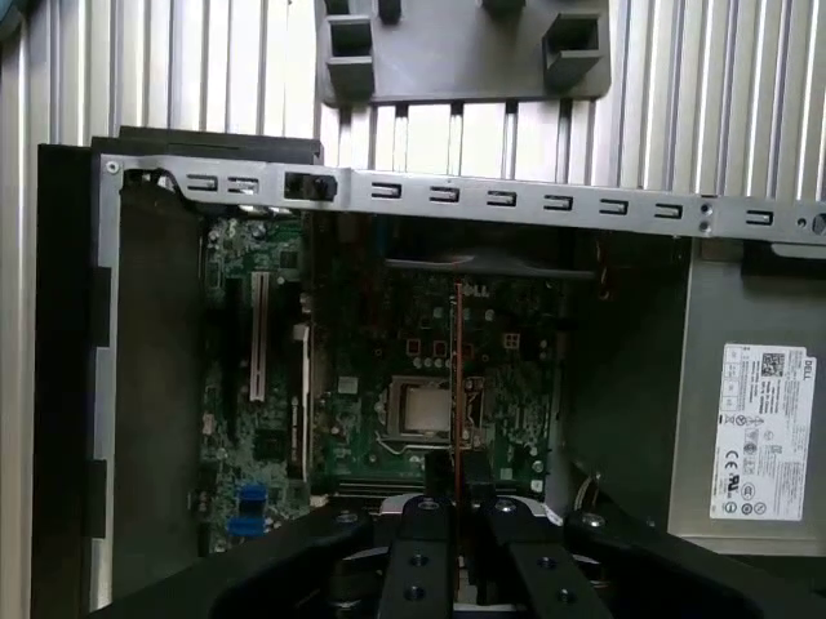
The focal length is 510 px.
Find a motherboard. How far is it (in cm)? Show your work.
Position in the image: (337, 347)
Edges: (205, 382), (553, 394)
Span in pixels = √((553 - 205)² + (394 - 382)²) = 348 px
Actual span ≈ 24.5 cm
Distance = focal length × actual span / span in pixels = 510 × 24.5 / 348 = 35.9 cm
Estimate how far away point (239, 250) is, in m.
0.35
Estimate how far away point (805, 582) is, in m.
0.24
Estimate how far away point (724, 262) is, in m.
0.22
